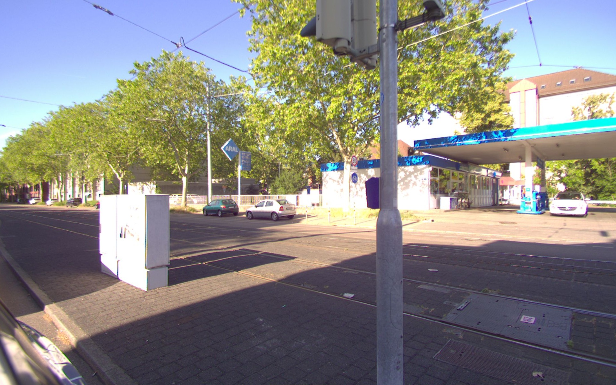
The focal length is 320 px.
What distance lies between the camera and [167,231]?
4862mm

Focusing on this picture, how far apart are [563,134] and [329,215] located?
14.0 m

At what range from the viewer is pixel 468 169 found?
96.8ft

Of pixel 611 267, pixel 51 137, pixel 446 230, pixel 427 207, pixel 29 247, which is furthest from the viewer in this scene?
pixel 51 137

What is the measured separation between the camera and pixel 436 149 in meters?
23.5

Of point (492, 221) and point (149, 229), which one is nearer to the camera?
point (149, 229)

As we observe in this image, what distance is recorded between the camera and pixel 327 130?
24074mm

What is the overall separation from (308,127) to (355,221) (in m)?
6.36

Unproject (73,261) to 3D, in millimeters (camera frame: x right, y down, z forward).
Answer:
(-4998, 1480, 6956)

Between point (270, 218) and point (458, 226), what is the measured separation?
11397 mm

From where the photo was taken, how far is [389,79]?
6.04 feet

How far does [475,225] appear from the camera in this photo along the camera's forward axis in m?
15.5

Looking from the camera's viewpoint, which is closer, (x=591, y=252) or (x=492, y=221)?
(x=591, y=252)

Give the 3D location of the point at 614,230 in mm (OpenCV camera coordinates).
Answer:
(12166, 1488, 12497)

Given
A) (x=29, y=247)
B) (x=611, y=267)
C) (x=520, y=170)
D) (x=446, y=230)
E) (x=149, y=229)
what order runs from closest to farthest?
(x=149, y=229) < (x=611, y=267) < (x=29, y=247) < (x=446, y=230) < (x=520, y=170)

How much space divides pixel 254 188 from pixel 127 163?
19851 mm

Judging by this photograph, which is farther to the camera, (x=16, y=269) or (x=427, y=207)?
(x=427, y=207)

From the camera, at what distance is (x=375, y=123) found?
20.4 meters

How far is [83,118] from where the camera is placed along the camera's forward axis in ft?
128

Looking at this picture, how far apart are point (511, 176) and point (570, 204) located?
1436 inches

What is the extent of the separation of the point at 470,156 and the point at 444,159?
413 cm

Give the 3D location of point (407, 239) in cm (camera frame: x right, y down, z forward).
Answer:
(341, 153, 1045)

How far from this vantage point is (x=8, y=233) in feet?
44.2
